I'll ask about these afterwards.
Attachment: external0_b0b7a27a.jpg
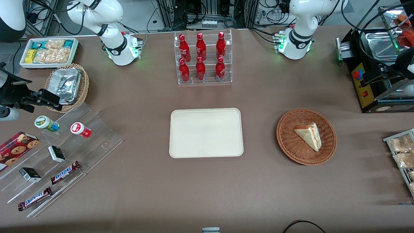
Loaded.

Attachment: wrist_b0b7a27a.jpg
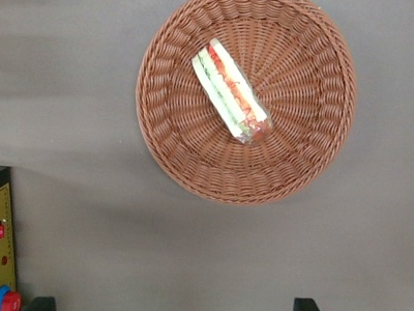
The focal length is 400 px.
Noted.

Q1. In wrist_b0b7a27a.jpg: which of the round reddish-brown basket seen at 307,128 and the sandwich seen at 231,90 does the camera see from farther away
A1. round reddish-brown basket

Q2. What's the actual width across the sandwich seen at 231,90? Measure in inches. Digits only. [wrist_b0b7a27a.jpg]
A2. 2.0

